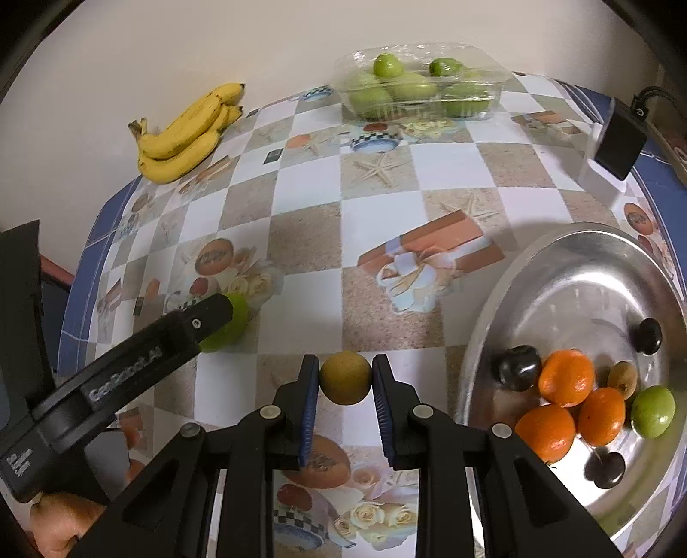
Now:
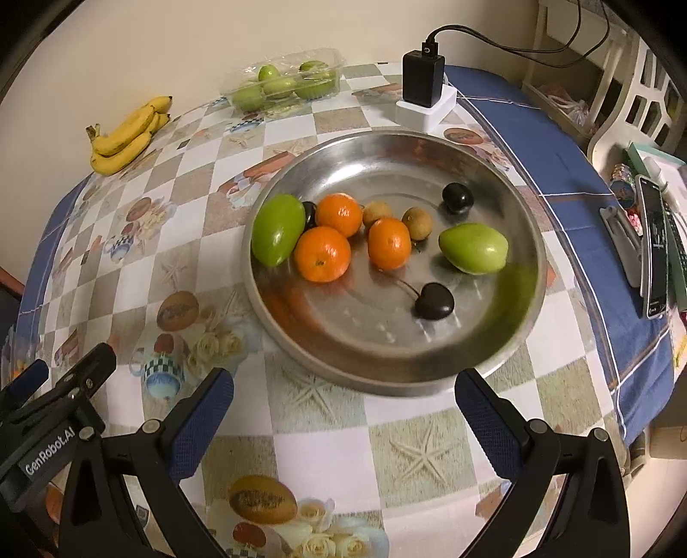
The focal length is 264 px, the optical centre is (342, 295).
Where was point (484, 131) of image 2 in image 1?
[651, 210]
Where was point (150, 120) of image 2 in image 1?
[217, 114]
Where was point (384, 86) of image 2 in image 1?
[541, 113]
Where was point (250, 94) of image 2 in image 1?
[375, 96]
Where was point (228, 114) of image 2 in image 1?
[336, 117]
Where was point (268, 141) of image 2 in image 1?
[425, 183]
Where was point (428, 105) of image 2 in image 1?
[622, 178]
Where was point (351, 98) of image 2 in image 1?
[514, 126]
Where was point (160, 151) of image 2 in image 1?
[236, 161]
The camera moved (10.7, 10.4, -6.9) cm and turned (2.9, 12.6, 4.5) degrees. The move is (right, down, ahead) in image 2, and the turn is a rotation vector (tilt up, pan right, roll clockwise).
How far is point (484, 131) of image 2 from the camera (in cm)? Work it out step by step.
In image 1: (651, 210)
Lens distortion: too large to triangulate
Depth by eye ≈ 25.5 cm
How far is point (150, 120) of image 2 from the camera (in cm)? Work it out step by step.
In image 1: (217, 114)
Lens distortion: too large to triangulate
Depth by eye ≈ 32.0 cm
